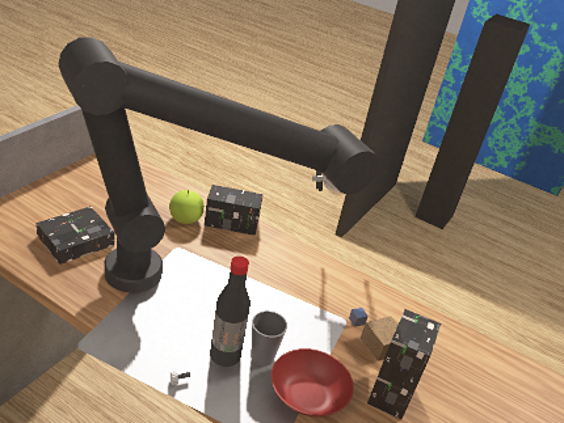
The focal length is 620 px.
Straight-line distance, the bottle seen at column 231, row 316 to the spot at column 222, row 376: 0.134m.
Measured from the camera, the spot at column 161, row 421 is 1.833m away.
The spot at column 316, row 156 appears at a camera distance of 1.115m.
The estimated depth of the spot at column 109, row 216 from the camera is 1.211m.
